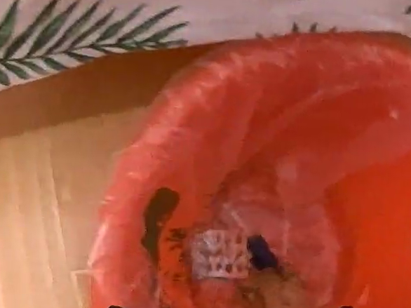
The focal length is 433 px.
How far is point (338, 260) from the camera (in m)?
0.472
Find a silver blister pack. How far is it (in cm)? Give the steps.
Position in the image: (221, 252)
Edges: (219, 228), (220, 279)
Apparent size = sqrt((220 - 219)**2 + (279 - 228)**2) = 51 px
True size ~ 5.4 cm
Depth = focal length * true size / apparent size = 433 * 5.4 / 51 = 45.8 cm
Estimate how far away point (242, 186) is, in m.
0.446
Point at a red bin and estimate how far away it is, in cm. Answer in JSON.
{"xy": [399, 148], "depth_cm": 29.6}
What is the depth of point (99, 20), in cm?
15.8
